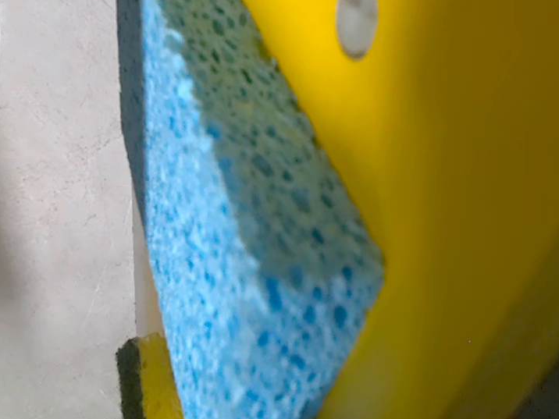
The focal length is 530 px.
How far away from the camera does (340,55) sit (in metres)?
0.065

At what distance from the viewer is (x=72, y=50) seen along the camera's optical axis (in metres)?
0.394

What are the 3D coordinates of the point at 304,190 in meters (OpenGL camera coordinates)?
(0.003, 0.002, -0.068)

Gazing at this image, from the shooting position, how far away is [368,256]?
6.5 centimetres

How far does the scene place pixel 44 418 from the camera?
71.9 cm

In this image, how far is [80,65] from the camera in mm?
405

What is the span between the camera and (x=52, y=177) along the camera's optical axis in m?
0.463

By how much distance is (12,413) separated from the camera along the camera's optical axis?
2.246 ft

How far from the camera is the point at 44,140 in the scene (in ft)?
1.434

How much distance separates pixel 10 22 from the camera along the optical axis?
1.200ft

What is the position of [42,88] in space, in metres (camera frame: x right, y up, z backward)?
(-0.183, 0.088, -0.407)
